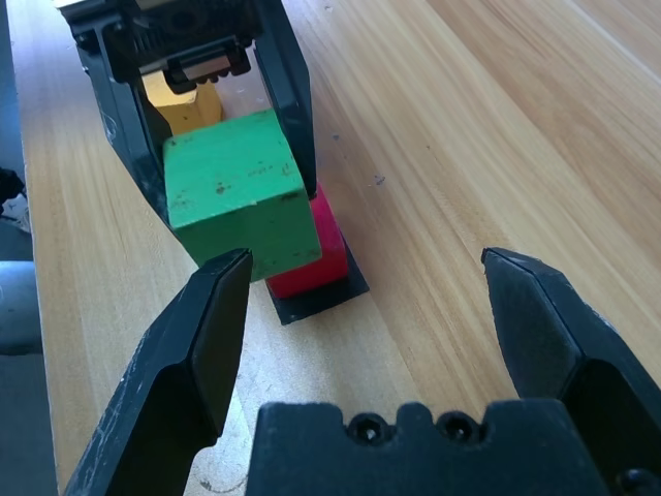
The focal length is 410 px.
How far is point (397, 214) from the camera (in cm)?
23.7
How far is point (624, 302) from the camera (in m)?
0.203
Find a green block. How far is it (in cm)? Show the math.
Position in the image: (240, 192)
Edge pixels: (169, 223), (302, 181)
Span in pixels = √((302 − 169)² + (223 − 181)²) = 139 px
Actual span ≈ 4.1 cm
Distance from the camera = focal length × actual span ÷ span in pixels = 410 × 4.1 ÷ 139 = 12.1 cm
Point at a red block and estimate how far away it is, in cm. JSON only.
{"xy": [329, 265], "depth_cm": 21.4}
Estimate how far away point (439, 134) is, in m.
0.259
